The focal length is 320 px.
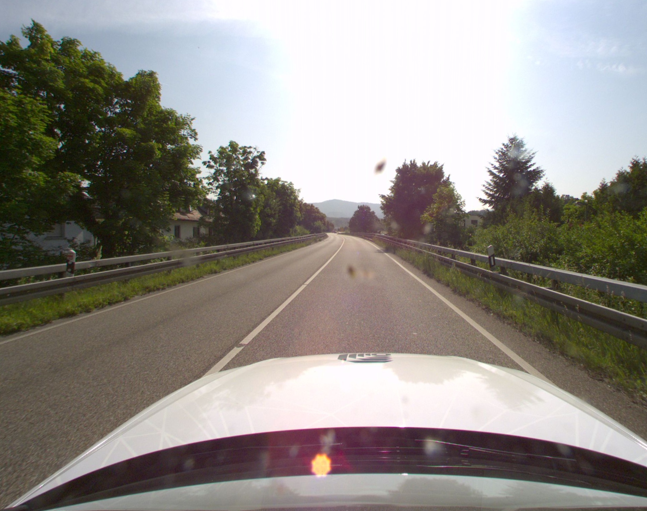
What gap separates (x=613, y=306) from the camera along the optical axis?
397 centimetres

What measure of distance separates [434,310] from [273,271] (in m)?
8.18

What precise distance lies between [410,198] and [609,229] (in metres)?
23.9

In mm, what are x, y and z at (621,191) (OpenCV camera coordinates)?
(17774, -3736, 17219)

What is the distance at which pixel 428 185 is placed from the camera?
25.6 meters

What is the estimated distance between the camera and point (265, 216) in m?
28.3

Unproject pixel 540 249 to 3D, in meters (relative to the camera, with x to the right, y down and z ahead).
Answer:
(5.71, -0.15, 7.93)

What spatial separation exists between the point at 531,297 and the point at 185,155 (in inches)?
503

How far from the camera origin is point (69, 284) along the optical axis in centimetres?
753

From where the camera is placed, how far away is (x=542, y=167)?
1460 inches

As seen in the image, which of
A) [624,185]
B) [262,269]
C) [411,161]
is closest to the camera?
[262,269]

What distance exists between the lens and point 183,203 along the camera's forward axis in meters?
13.2

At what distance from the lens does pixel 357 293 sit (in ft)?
26.5

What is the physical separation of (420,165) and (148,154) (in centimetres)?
2393

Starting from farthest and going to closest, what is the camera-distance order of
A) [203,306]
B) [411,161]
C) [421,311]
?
[411,161]
[203,306]
[421,311]

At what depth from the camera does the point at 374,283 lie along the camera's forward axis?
9.53 meters

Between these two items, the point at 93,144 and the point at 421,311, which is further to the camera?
the point at 93,144

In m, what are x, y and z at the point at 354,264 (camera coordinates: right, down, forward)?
(1.53, 0.38, 15.30)

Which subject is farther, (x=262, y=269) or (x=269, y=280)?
(x=262, y=269)

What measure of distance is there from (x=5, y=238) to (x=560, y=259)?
12935 millimetres

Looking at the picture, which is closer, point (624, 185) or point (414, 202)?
point (624, 185)

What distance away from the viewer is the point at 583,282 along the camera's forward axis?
411 centimetres

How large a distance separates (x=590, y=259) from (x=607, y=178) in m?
20.6
